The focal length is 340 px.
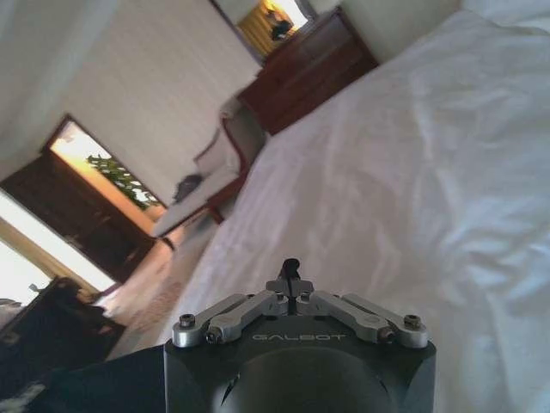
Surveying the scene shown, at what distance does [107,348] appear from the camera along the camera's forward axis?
3.21 metres

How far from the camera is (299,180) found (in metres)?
1.00

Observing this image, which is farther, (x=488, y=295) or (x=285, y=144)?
(x=285, y=144)

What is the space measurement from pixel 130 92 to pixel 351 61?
2.53m

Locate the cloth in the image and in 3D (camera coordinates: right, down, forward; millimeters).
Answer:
[361, 198], at (189, -23, 703)

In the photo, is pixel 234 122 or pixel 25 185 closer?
pixel 234 122

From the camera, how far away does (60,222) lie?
4406 mm

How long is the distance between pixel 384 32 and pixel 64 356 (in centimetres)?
405.8

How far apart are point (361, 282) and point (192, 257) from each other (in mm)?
3084

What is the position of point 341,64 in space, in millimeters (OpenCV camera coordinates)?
(584, -1195, 2770)

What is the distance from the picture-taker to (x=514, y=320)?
1.117 ft

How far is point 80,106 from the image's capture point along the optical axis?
13.435 ft

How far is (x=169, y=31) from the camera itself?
3367mm

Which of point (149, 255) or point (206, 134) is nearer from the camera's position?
point (206, 134)

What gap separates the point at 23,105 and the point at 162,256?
8.171 ft

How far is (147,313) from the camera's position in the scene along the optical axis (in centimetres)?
310.5

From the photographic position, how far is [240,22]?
10.339 ft

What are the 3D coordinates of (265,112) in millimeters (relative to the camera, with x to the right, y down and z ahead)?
(-46, -913, 3160)
